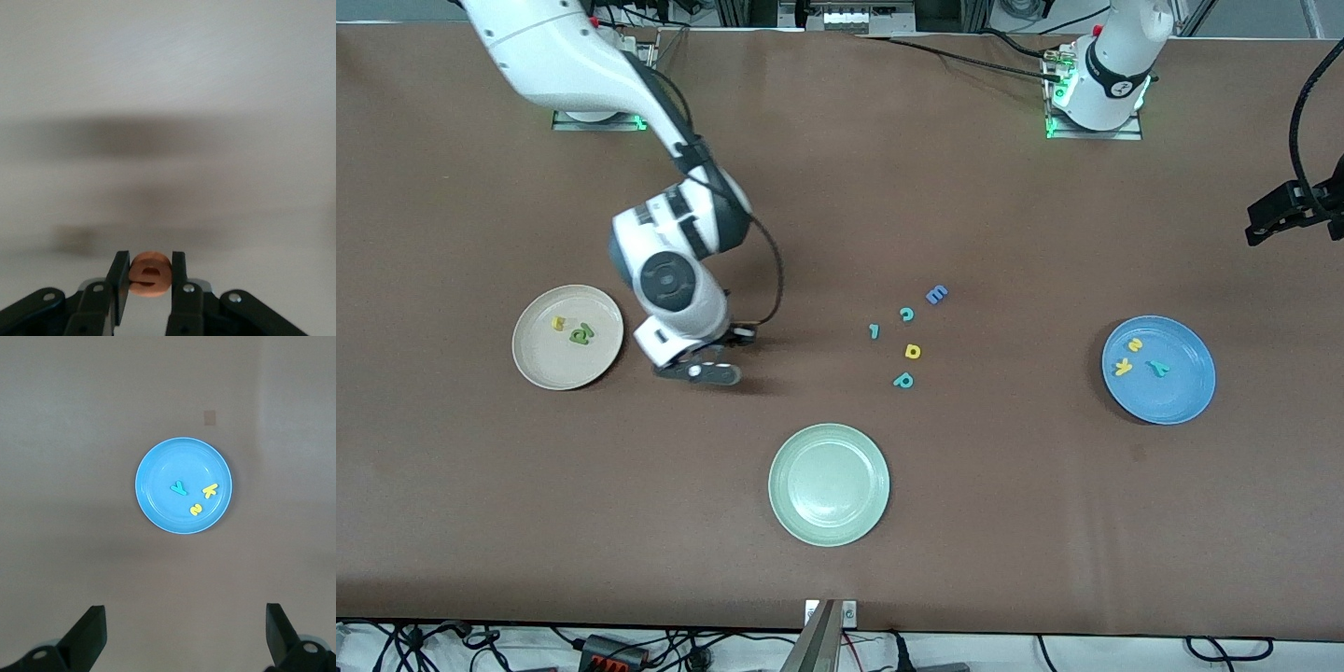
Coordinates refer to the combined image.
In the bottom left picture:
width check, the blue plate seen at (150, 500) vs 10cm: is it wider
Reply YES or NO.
YES
